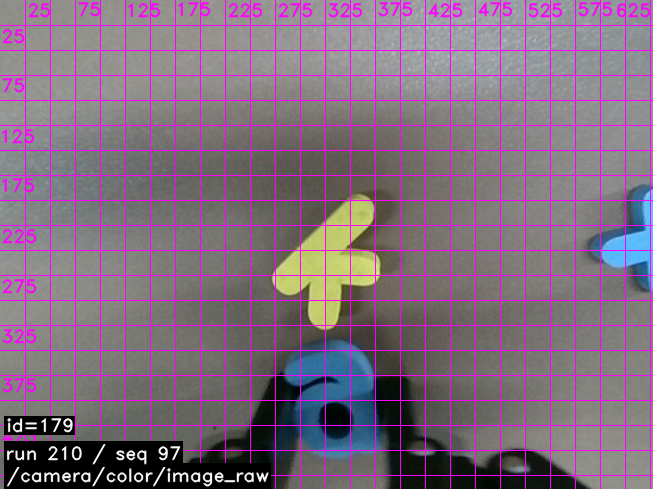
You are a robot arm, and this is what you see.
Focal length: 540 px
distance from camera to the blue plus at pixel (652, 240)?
Somewhere near 13.1 cm.
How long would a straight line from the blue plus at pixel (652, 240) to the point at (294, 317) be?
I get 9.7 cm.
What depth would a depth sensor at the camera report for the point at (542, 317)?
Close to 14.6 cm.
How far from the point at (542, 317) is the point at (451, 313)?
Roughly 2.6 cm.
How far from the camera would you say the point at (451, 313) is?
Maybe 14.8 cm.
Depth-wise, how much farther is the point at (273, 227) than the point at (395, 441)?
The gap is 2.2 cm.
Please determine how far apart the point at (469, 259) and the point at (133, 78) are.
About 10.0 cm apart.
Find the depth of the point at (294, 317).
The point at (294, 317) sits about 15.3 cm away.
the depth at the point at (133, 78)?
Its depth is about 14.1 cm.
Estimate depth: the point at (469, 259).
Maybe 14.4 cm.
